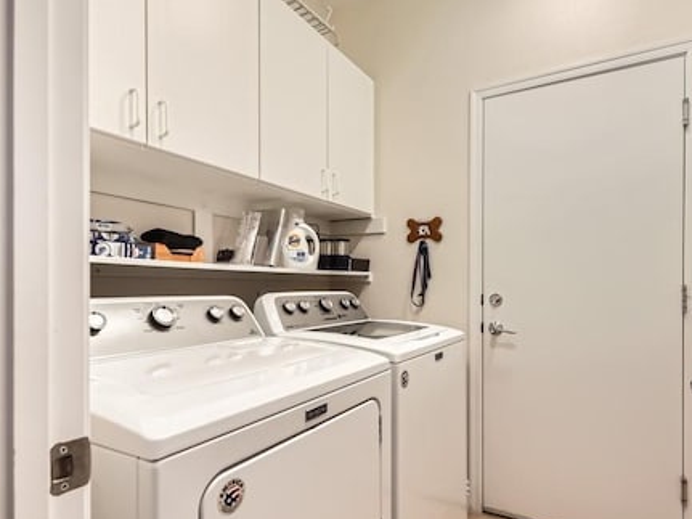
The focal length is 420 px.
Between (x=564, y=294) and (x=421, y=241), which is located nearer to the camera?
(x=564, y=294)

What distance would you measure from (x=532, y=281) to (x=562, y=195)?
436 mm

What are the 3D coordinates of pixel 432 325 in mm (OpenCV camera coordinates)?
(462, 349, 2112)

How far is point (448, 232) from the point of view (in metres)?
2.21

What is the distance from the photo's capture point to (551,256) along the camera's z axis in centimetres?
191

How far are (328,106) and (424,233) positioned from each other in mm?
800

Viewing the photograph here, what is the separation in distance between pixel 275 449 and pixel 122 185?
49.0 inches

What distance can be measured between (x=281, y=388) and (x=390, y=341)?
64 centimetres

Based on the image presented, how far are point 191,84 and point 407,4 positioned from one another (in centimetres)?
157

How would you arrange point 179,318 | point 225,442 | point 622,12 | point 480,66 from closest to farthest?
point 225,442
point 179,318
point 622,12
point 480,66

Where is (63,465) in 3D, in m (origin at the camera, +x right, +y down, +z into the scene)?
(-0.30, 0.22, 0.47)

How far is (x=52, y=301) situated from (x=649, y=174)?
208 centimetres

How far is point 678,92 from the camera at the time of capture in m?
1.66

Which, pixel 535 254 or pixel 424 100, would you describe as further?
pixel 424 100

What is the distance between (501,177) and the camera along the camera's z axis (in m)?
2.08

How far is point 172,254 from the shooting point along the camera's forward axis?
1.66 meters

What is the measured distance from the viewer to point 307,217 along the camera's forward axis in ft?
8.14

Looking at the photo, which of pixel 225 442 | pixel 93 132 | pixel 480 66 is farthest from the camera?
pixel 480 66

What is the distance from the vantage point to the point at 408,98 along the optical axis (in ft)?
7.89

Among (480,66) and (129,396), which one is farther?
(480,66)

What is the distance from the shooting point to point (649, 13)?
69.2 inches

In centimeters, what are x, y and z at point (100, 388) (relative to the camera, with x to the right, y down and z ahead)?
(-48, 26, 88)

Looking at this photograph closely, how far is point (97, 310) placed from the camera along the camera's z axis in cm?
126
